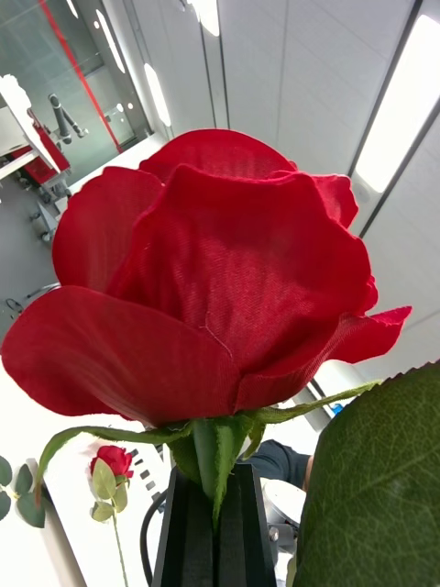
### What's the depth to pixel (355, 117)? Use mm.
2511 mm

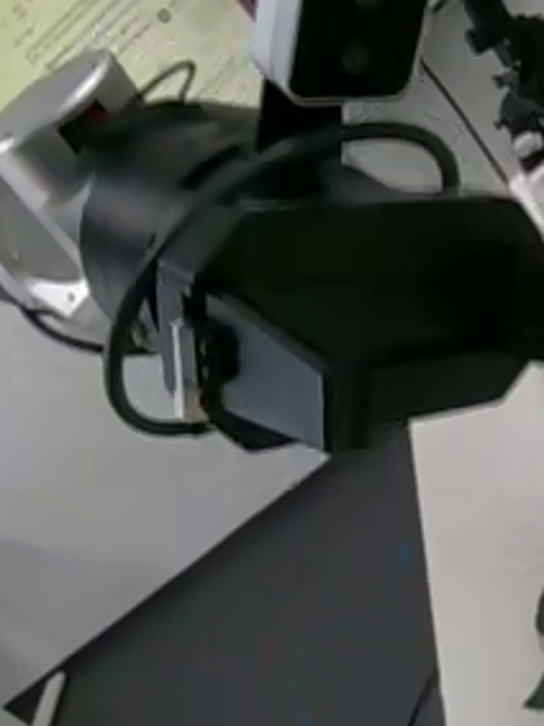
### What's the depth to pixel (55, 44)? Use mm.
1895 mm

